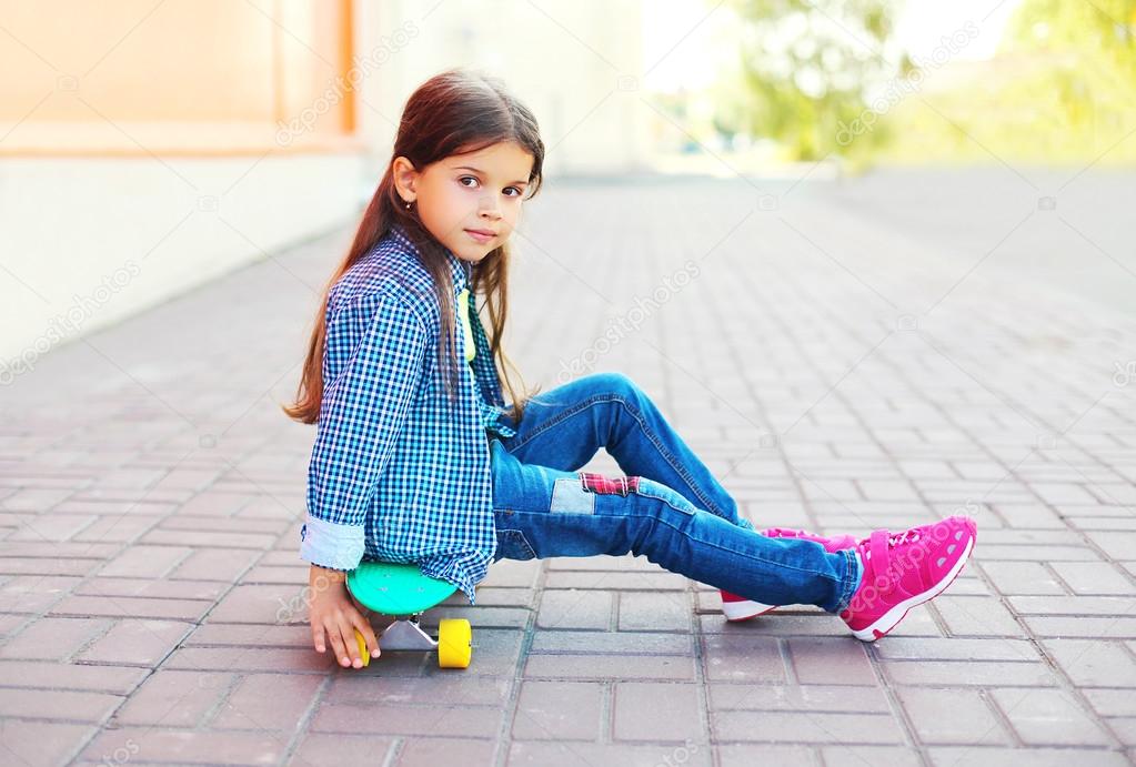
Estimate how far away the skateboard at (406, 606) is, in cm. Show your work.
Edge pixels: (347, 591), (471, 629)
Physical size ≈ 24.2 cm
Size in pixels = √((471 − 347)² + (629 − 591)²) = 130 px
Focal length ≈ 1180 px
Distance from the camera = focal length × physical size / size in pixels = 1180 × 24.2 / 130 = 219.7 cm
